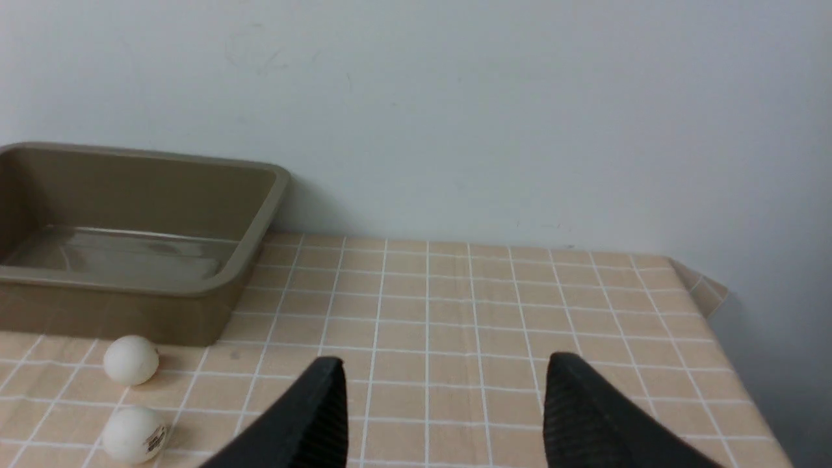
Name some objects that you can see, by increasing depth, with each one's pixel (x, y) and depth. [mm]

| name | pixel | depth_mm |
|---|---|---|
| white ball | [134, 435] | 405 |
| white ball | [130, 360] | 465 |
| brown plastic bin | [95, 242] | 646 |

